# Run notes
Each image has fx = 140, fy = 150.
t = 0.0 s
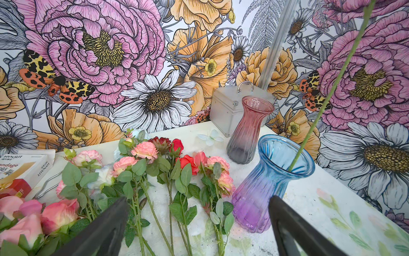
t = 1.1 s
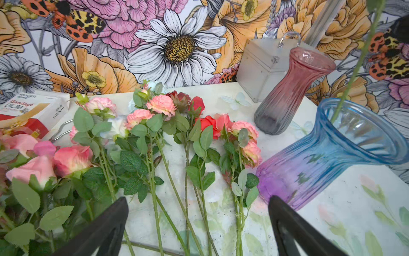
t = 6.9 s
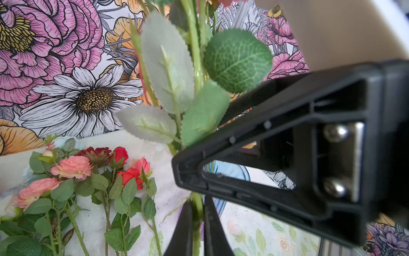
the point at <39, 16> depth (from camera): 30.2cm.
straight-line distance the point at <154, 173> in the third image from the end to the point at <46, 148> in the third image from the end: 36.6cm.
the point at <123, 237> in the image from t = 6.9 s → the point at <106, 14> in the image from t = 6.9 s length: 51.1cm.
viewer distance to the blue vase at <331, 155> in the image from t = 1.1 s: 19.0cm.
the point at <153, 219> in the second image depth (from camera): 27.7cm.
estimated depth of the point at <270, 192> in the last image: 7.7cm.
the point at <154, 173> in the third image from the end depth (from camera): 44.8cm.
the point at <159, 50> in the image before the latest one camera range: 46.0cm.
